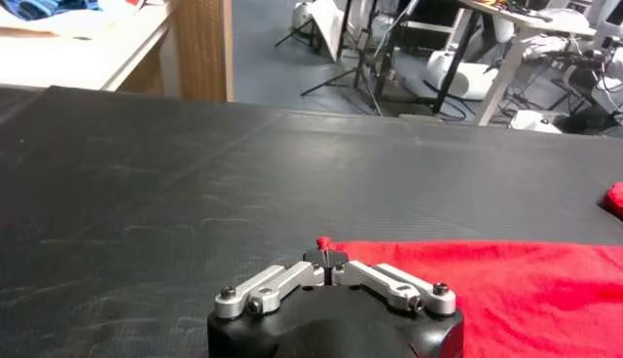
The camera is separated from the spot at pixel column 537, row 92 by 117.0 inches.
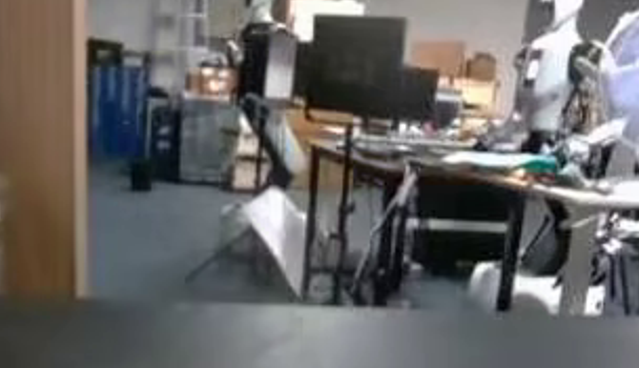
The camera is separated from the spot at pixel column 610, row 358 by 24.1 inches.
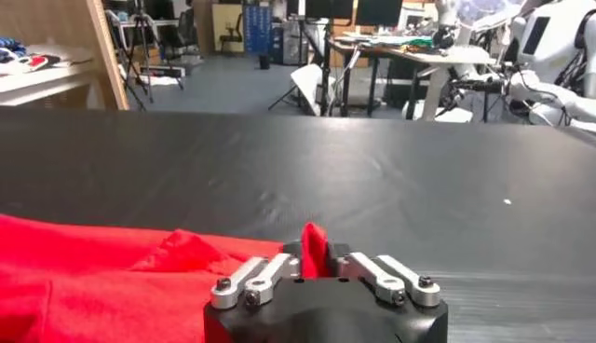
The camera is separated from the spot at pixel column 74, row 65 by 36.6 inches.
